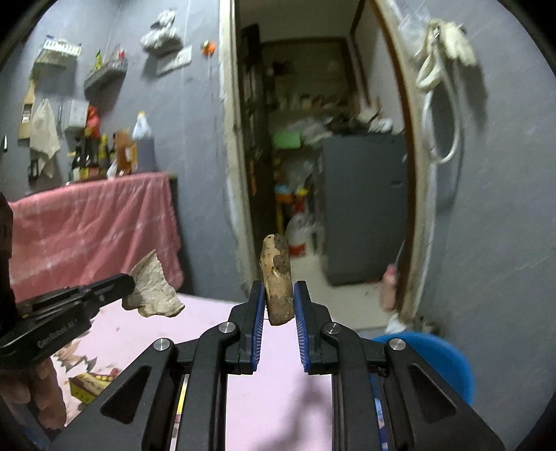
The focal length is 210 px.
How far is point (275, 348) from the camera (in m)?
0.246
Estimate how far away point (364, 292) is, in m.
1.115
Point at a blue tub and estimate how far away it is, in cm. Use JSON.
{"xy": [434, 357], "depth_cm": 28.6}
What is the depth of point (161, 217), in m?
0.629
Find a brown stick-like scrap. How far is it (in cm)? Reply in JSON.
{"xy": [277, 278], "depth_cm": 12.3}
